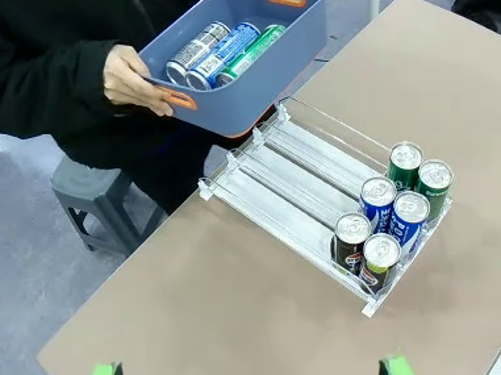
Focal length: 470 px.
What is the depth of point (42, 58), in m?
0.666
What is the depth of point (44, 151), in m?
2.208
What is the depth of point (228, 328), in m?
0.739
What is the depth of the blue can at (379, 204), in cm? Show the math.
True size ≈ 4.8 cm
Edges: (360, 201), (393, 207)
Size in pixels = √((393 - 360)² + (207 - 201)²) = 34 px
Depth = focal length · true size / size in pixels = 470 · 4.8 / 34 = 66.4 cm
